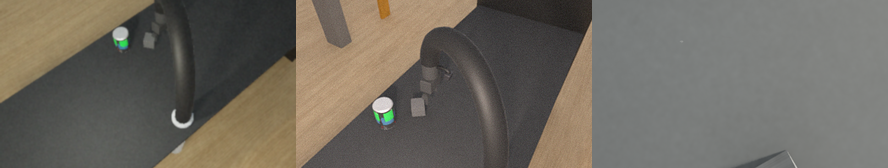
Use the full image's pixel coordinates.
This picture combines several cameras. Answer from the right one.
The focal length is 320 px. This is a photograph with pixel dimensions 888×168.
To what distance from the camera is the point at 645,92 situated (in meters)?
0.204

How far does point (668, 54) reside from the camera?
201 millimetres

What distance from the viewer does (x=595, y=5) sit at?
19.5cm

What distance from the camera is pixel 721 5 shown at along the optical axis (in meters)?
0.198

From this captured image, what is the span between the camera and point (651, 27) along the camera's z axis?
0.198 metres

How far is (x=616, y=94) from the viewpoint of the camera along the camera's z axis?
0.669 feet

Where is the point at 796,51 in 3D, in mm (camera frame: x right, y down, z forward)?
(36, -21, 204)

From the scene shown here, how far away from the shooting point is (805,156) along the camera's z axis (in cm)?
21.6

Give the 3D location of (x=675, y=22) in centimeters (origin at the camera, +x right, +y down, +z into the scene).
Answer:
(-4.0, -3.8, 19.8)

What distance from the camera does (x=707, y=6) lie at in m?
0.198

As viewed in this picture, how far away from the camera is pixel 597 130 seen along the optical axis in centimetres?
20.7
